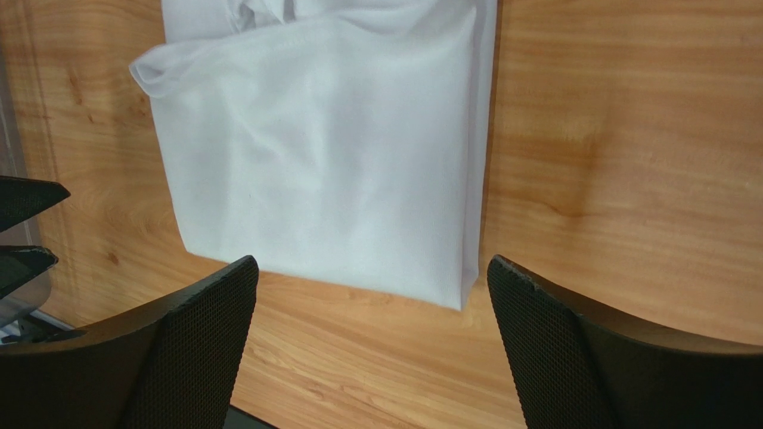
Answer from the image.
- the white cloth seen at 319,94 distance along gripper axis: 13 cm
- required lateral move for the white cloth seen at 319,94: left
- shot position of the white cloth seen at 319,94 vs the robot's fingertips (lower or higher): higher
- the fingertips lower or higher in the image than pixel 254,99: lower
